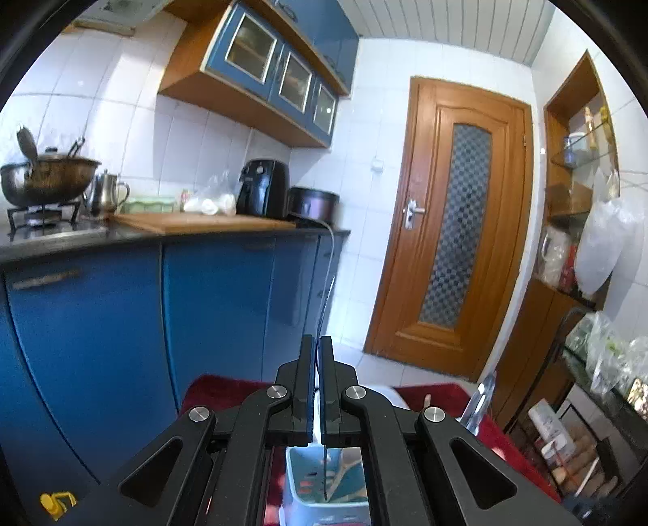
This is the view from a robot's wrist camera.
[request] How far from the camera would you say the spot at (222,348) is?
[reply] Roughly 2.5 feet.
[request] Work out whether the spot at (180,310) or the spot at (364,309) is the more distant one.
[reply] The spot at (364,309).
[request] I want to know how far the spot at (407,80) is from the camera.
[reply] Roughly 4.0 feet.
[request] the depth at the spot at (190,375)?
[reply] Roughly 2.1 feet.
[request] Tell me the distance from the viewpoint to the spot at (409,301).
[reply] Roughly 4.8 feet.
